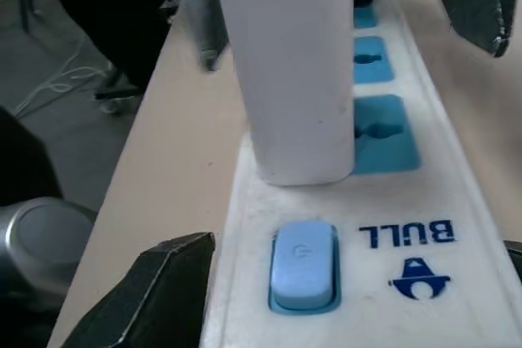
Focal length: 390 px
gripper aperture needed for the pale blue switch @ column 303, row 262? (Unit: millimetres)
About 11 millimetres, judging by the image.
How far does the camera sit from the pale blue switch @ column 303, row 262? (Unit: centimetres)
About 7.1 centimetres.
